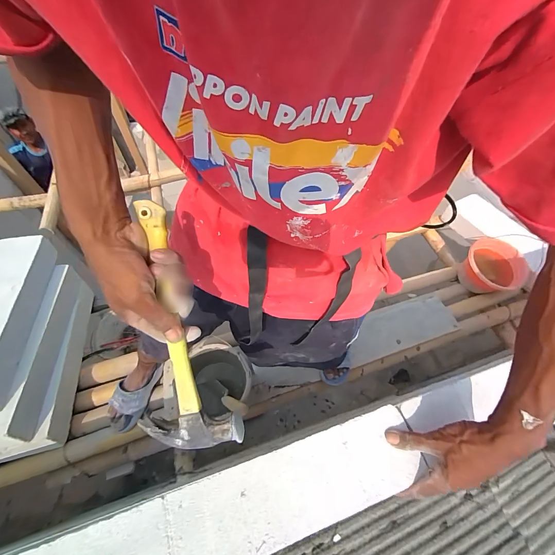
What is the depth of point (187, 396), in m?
0.311
